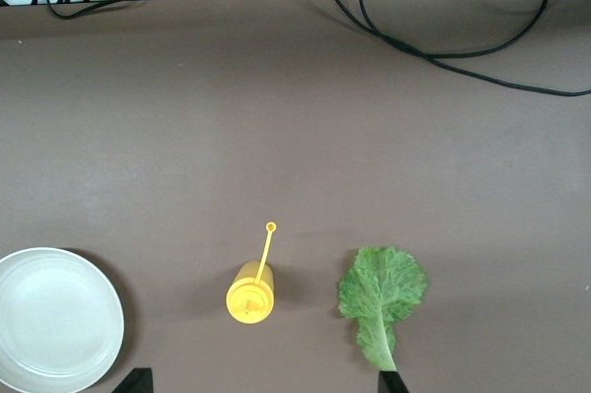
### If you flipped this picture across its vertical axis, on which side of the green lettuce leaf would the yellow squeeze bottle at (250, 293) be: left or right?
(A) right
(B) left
A

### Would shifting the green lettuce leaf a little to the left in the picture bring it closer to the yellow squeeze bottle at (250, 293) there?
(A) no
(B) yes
B

